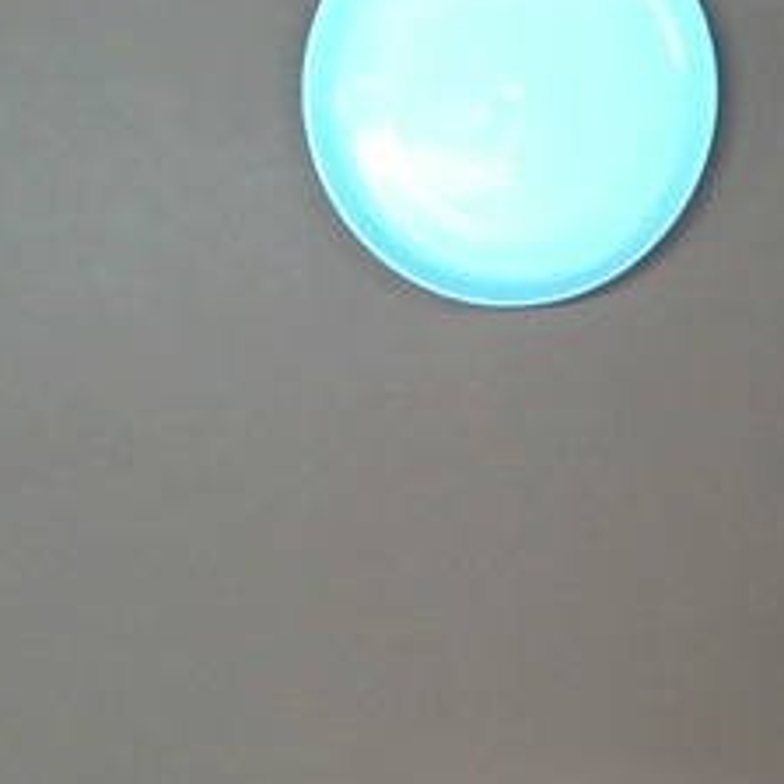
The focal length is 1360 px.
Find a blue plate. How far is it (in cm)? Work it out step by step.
Pixel: (505, 68)
Edges: (302, 91), (715, 91)
Size in pixels = 715 - 302 = 413 px
Actual size ~ 18.7 cm
Distance from the camera = focal length * actual size / size in pixels = 1360 * 18.7 / 413 = 61.6 cm
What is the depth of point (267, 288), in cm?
64.7
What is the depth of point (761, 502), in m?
0.66
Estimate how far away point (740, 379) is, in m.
0.64
